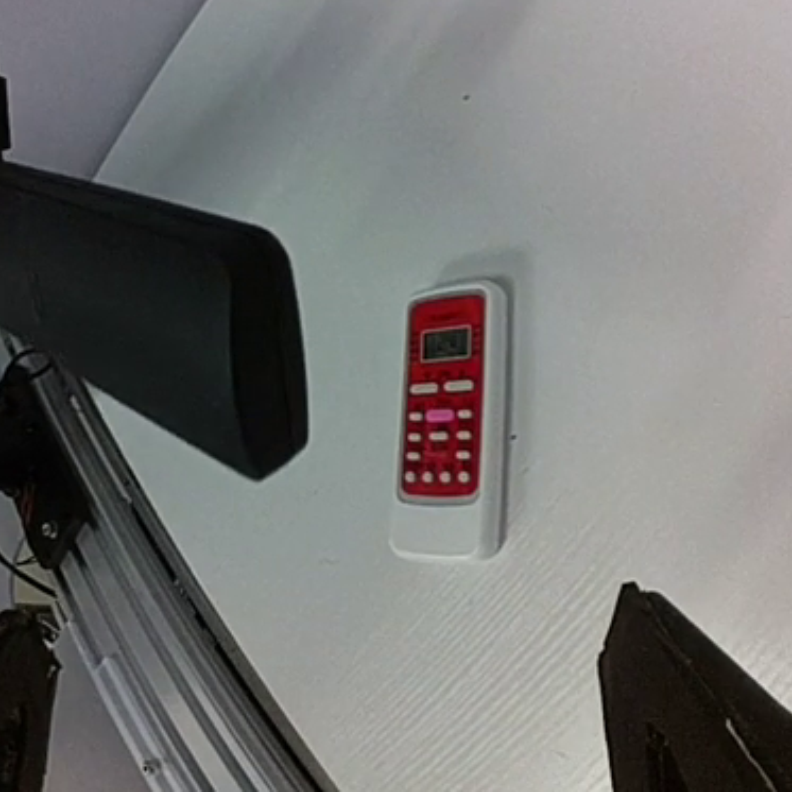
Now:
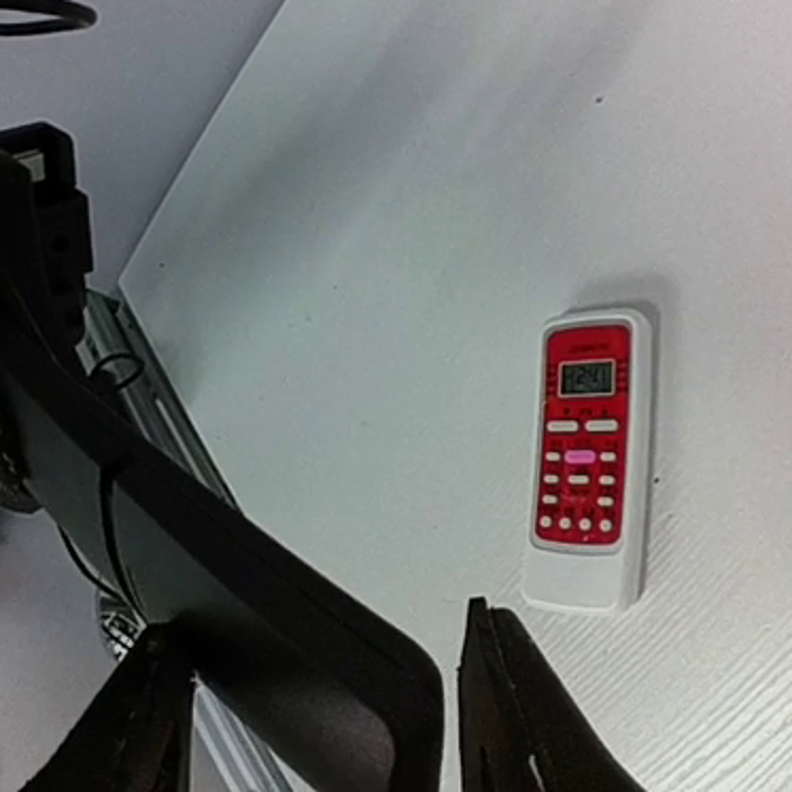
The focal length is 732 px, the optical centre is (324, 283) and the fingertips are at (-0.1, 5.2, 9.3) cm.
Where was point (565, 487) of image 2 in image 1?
[427, 444]
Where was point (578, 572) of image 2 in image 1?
[441, 522]
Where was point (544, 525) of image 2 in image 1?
[409, 480]
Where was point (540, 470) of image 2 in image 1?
[404, 429]
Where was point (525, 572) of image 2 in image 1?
[393, 525]
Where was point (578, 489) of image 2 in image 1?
[439, 445]
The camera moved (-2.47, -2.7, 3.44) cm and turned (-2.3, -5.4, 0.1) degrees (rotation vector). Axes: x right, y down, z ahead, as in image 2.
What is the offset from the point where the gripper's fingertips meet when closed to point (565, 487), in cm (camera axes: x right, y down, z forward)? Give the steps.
Same point in image 1: (427, 444)
Lens distortion: too large to triangulate
Estimated depth: about 29.9 cm
Right of the camera: about 10.5 cm
Down from the camera: about 8.9 cm
From the fingertips = (right, down, depth) - fingertips = (10.5, 8.9, 29.9) - (-0.1, 5.2, 9.3) = (10.6, 3.7, 20.6) cm
If I closed now, would that point be between the fingertips? no
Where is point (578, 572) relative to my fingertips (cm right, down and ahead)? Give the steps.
Same point in image 1: (441, 522)
Lens distortion: too large to triangulate
Estimated depth: about 28.2 cm
Right of the camera: about 10.8 cm
Down from the camera: about 12.3 cm
From the fingertips = (right, down, depth) - fingertips = (10.8, 12.3, 28.2) - (-0.1, 5.2, 9.3) = (10.9, 7.1, 18.9) cm
If I closed now, would that point be between the fingertips? no
